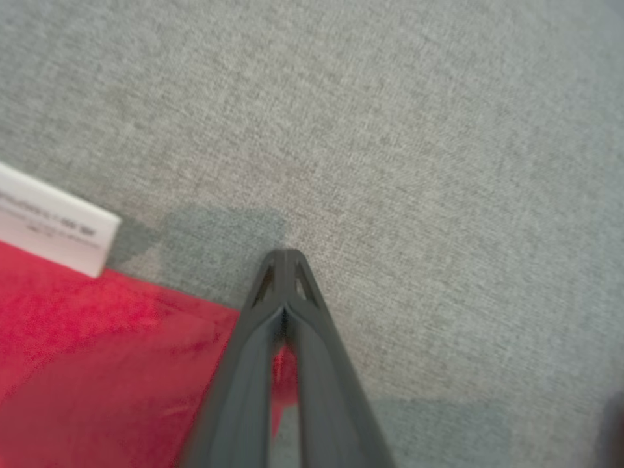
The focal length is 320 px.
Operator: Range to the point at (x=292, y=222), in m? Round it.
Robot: 0.10 meters from the camera.
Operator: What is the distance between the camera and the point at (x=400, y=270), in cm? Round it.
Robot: Somewhere near 11 centimeters.
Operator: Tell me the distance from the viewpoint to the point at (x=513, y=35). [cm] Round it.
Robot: I'd estimate 13 centimeters.
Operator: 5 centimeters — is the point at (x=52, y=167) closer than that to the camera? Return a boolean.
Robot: false
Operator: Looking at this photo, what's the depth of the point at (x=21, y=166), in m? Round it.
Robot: Depth: 0.07 meters.
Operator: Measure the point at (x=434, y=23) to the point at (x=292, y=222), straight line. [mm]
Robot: Around 88 millimeters.
